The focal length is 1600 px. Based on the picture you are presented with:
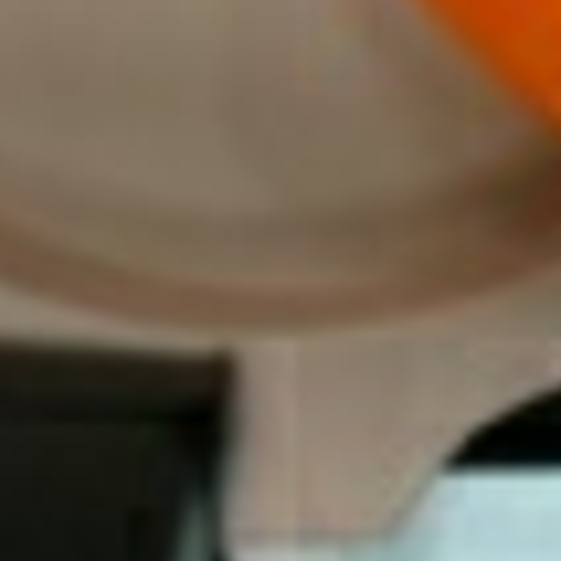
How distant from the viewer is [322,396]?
0.480 ft

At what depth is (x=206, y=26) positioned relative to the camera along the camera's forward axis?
14.2 cm

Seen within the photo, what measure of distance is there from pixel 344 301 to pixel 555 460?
37 mm

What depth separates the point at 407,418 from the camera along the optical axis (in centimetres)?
14.7

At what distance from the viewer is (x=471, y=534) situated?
17.3 centimetres

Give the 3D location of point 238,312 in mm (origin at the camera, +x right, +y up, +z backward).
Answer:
(-4, -3, -146)

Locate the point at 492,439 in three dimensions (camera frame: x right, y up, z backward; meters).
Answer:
(0.022, -0.017, -0.169)

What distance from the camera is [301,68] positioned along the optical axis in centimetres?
14.3

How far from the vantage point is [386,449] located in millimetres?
148

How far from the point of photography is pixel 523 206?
0.477 ft

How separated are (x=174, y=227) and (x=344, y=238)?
15mm

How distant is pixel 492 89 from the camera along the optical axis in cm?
14.4

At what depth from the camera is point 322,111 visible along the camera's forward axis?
0.145 meters

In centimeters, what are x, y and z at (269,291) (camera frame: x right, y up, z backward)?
(-0.1, -0.1, -14.9)

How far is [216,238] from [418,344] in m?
0.021

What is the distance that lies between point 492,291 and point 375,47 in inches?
0.95

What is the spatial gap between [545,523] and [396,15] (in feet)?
0.202
